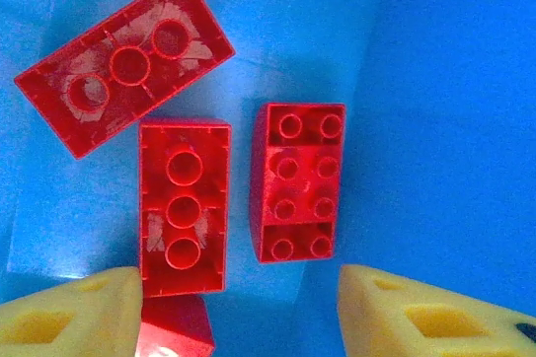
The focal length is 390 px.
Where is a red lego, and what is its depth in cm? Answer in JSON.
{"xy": [139, 57], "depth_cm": 12.9}
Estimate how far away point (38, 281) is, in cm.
15.2
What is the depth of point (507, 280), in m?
0.10
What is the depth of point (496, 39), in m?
0.11
